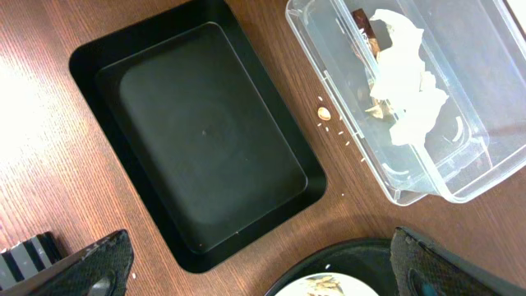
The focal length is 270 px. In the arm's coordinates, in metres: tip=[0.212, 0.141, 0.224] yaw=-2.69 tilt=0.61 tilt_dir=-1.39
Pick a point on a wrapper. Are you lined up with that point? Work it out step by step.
Wrapper: pixel (364, 20)
Spot straight below the gripper: (227, 200)
Gap right in the image ≈ 0.177 m
Gap up in the image ≈ 0.242 m
Image right, in the arm's axes = (cos(yaw), sin(yaw)) = (cos(-2.69), sin(-2.69)) = (-0.900, -0.436)
Image up, in the arm's axes = (-sin(yaw), cos(yaw)) = (0.436, -0.900)
Move = gap right * image right + gap up * image up = 0.177 * (-0.900, -0.436) + 0.242 * (0.436, -0.900) = (-0.054, -0.295) m
Goal = tip + move = (0.212, 0.141) + (-0.054, -0.295) = (0.158, -0.154) m
Distance to move = sqrt((-0.054)^2 + (-0.295)^2) = 0.300 m
Lined up (within 0.02 m)? 0.300 >= 0.02, so no
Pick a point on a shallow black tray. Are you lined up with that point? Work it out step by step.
Shallow black tray: pixel (205, 131)
Spot straight below the gripper: (227, 200)
Gap right in the image ≈ -0.029 m
Gap up in the image ≈ 0.085 m
Image right, in the arm's axes = (cos(yaw), sin(yaw)) = (cos(-2.69), sin(-2.69)) = (-0.900, -0.436)
Image up, in the arm's axes = (-sin(yaw), cos(yaw)) = (0.436, -0.900)
Move = gap right * image right + gap up * image up = -0.029 * (-0.900, -0.436) + 0.085 * (0.436, -0.900) = (0.063, -0.064) m
Goal = tip + move = (0.212, 0.141) + (0.063, -0.064) = (0.275, 0.077) m
Distance to move = sqrt(0.063^2 + (-0.064)^2) = 0.090 m
Lined up (within 0.02 m)? 0.090 >= 0.02, so no
